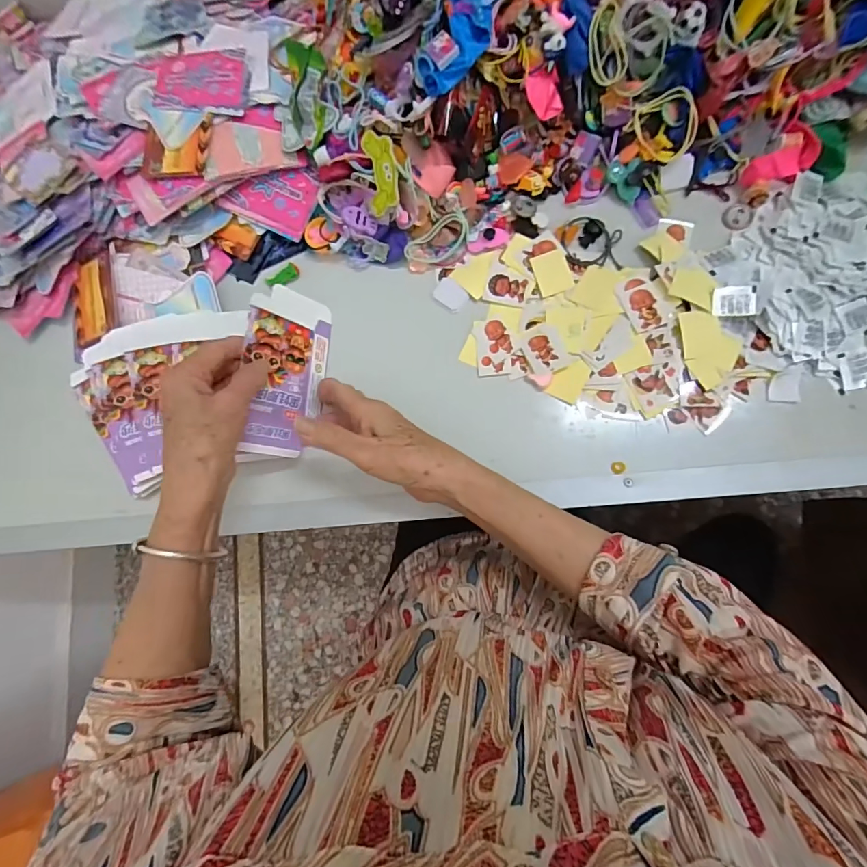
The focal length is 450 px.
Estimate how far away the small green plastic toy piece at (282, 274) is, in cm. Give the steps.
Edges: (268, 286), (297, 266)
Physical size: about 3.6 cm
Size in pixels = sqrt((297 - 268)^2 + (286 - 266)^2) = 35 px
Depth = focal length * physical size / size in pixels = 450 * 3.6 / 35 = 46.3 cm
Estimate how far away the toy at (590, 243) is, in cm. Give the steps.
Edges: (559, 238), (621, 238)
Physical size: about 5.7 cm
Size in pixels = 621 - 559 = 62 px
Depth = focal length * physical size / size in pixels = 450 * 5.7 / 62 = 41.4 cm
